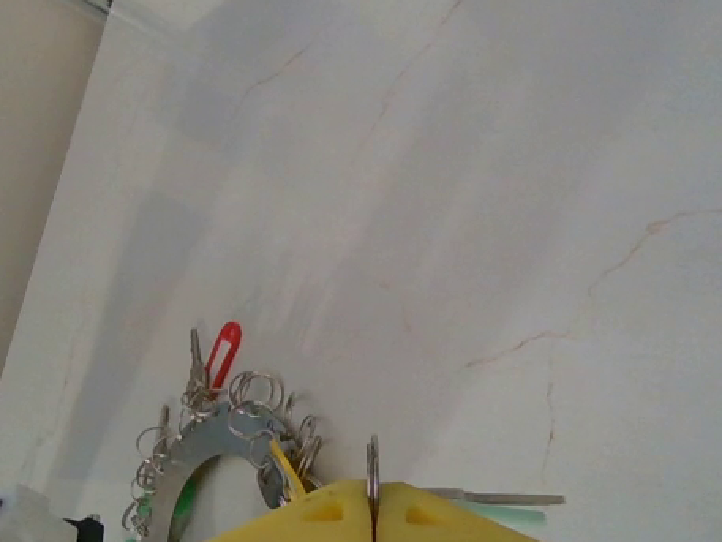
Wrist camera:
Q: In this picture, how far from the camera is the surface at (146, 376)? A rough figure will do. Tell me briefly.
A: It's roughly 43 cm from the lens.
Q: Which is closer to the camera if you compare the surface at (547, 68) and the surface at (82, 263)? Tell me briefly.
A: That's the surface at (547, 68).
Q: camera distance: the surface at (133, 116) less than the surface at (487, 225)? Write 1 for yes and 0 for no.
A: 0
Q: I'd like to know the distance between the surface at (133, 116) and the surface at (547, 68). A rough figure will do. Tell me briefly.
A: Estimated: 47 cm.
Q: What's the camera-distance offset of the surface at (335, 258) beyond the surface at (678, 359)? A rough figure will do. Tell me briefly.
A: About 13 cm further away.
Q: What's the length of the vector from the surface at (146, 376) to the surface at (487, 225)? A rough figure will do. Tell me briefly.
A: That's roughly 28 cm.
